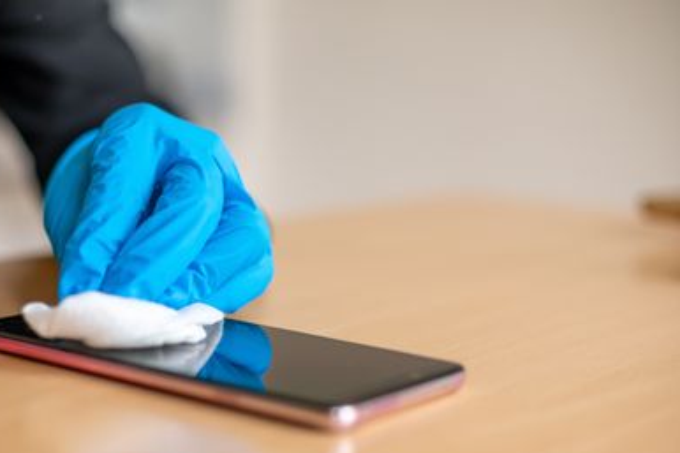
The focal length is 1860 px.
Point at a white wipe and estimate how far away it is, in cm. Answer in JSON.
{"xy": [118, 321], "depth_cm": 63.2}
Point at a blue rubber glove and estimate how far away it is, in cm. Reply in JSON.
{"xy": [155, 215], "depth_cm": 68.4}
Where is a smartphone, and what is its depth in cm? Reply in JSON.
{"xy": [251, 369], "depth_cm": 61.9}
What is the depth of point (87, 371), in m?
0.639
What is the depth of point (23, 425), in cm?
58.6
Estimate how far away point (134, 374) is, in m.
0.623
